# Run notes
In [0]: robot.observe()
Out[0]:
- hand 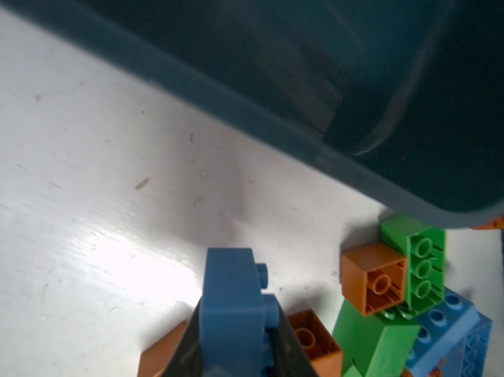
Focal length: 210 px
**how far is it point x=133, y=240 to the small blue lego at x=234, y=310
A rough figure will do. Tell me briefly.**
Best guess: 3 inches.

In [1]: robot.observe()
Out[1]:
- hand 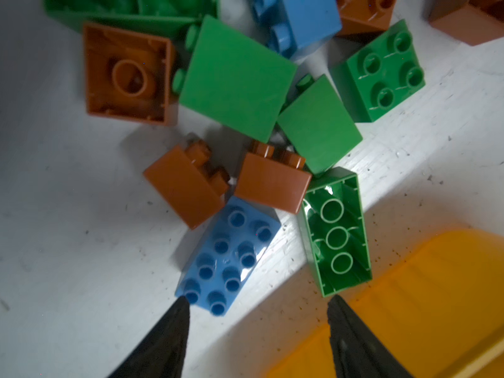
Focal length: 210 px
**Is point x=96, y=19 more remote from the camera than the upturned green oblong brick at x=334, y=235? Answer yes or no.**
No.

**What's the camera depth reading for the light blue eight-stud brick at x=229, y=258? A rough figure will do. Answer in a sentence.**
That's 5 inches.

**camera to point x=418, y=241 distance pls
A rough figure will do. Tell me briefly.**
Close to 6 inches.

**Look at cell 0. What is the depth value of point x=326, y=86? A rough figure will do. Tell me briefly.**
5 inches, roughly.

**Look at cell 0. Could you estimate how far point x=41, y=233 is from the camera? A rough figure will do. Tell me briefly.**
Estimated at 4 inches.

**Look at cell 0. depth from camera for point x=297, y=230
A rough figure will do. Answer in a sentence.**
It's about 5 inches away.

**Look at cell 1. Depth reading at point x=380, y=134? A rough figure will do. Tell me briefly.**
About 5 inches from the camera.

